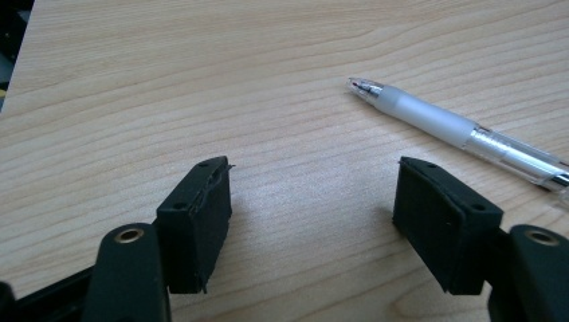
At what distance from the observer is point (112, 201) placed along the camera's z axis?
110mm

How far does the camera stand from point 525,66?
0.147 m

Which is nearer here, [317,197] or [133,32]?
[317,197]

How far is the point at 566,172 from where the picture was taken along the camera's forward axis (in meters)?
0.107

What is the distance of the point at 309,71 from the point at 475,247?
10.7 cm

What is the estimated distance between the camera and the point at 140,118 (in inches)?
5.14

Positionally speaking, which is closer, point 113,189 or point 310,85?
point 113,189

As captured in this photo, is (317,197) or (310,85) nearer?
(317,197)

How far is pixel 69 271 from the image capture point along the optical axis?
98mm

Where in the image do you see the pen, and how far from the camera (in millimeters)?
(455, 133), 117 millimeters

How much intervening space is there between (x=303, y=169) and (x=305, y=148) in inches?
0.40

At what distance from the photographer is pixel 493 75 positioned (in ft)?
0.473

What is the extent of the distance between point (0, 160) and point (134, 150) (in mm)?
54

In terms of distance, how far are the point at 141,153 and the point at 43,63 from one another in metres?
0.084

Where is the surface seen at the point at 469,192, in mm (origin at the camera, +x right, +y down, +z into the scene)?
(46, 8, 72)

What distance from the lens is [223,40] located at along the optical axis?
0.157m

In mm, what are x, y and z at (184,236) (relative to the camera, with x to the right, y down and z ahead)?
(-22, 17, 65)

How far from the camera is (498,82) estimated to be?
0.142 metres
